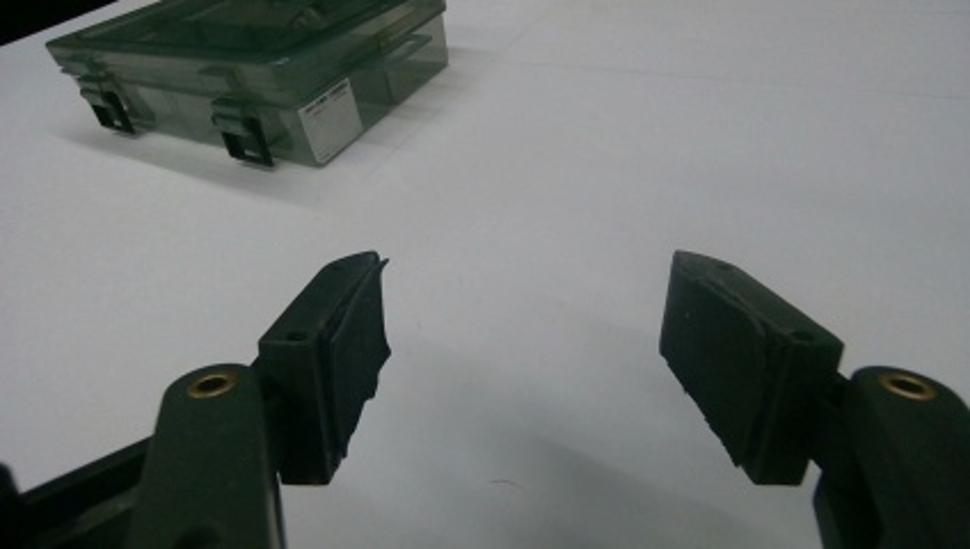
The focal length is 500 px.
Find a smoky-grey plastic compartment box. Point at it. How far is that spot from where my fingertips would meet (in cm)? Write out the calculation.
Where the fingertips would meet: pixel (523, 303), depth ≈ 11.2 cm
Smoky-grey plastic compartment box: pixel (261, 76), depth ≈ 21.2 cm
Forward = object depth − fingertip depth = 21.2 − 11.2 = 10.0 cm
Right of the fingertips ≈ -10.4 cm
Down from the fingertips ≈ -9.1 cm
Distance = √(forward² + right² + down²) = √(10.0² + (-10.4)² + (-9.1)²) = 17.1 cm
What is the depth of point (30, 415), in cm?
15.8
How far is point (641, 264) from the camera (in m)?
0.17
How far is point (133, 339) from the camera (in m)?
0.18
